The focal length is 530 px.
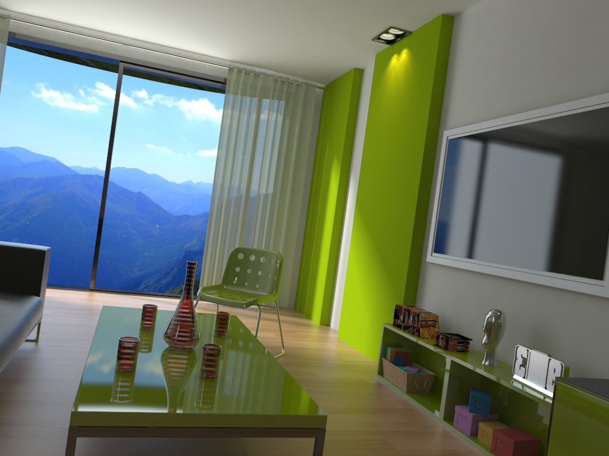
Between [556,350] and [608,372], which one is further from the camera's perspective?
[556,350]

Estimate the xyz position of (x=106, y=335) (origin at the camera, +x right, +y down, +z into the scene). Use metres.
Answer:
(-0.92, 0.50, 2.45)

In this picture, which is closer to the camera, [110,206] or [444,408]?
[444,408]

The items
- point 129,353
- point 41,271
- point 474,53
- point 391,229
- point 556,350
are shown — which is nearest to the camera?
point 129,353

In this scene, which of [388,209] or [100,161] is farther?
[100,161]

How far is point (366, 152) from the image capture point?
4777mm

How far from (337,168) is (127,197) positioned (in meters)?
7.33

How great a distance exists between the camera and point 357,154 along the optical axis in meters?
5.23

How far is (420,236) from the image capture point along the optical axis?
384 centimetres

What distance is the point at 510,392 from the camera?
2.78m

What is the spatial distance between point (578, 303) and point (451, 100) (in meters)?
1.80

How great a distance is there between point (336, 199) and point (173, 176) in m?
7.17

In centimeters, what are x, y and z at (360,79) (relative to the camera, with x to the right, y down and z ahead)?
(56, -151, 536)

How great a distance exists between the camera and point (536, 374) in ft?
7.96

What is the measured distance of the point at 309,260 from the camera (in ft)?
19.3

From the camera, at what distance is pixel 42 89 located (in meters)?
10.6

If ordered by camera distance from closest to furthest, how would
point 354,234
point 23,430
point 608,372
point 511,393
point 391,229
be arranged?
1. point 23,430
2. point 608,372
3. point 511,393
4. point 391,229
5. point 354,234

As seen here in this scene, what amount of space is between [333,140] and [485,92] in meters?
2.42

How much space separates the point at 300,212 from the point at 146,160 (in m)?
6.49

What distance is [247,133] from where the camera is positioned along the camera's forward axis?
229 inches

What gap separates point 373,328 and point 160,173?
8539 mm

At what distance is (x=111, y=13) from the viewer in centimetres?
474

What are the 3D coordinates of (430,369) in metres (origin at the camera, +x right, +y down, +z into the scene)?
(0.84, 0.94, 3.50)
